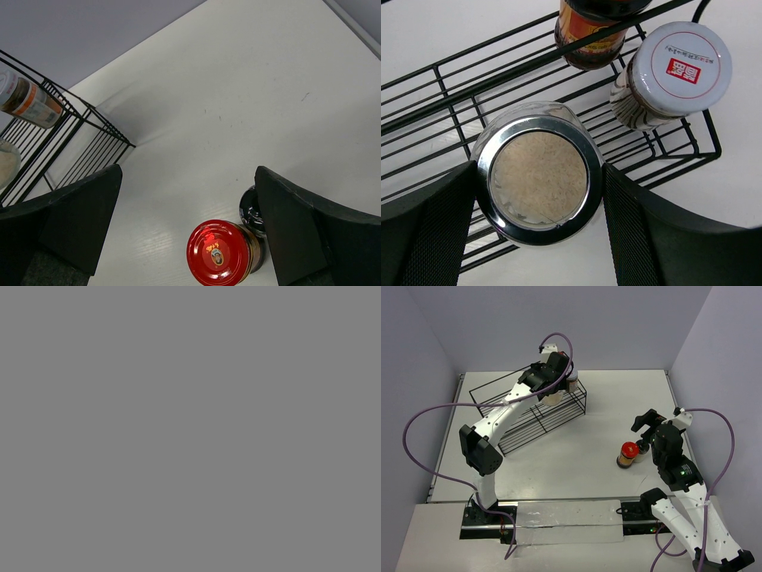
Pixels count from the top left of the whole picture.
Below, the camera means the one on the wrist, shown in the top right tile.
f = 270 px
So how long's the grey-lidded dark jar located at column 678, row 71 in millimeters?
Answer:
approximately 97mm
What's the as-the-crow-flies distance from the red-lidded brown jar located at column 606, row 10 to the grey-lidded dark jar located at column 678, row 71 in millimeters?
Answer:
approximately 61mm
I'd like to know the width of the grey-lidded dark jar located at column 678, row 71. (Unit: millimeters)
Answer:
approximately 59mm
